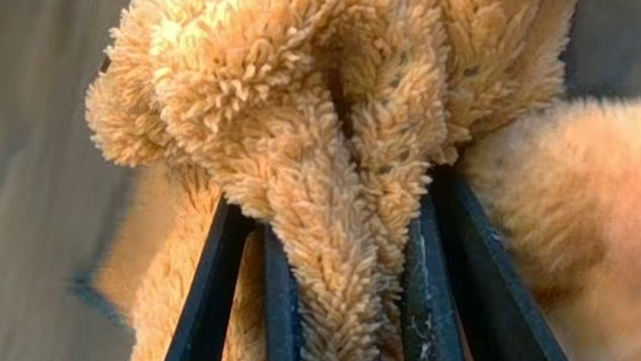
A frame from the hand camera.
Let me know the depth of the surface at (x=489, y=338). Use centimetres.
~9.4 cm.
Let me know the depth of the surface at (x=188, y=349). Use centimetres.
~8.5 cm.
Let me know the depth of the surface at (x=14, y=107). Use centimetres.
~24.0 cm.
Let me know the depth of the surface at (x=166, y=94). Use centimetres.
~8.8 cm.
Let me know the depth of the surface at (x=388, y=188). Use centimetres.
~9.9 cm.
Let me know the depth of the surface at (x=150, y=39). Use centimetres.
~9.4 cm.
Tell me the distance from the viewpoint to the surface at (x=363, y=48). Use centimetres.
~9.1 cm.
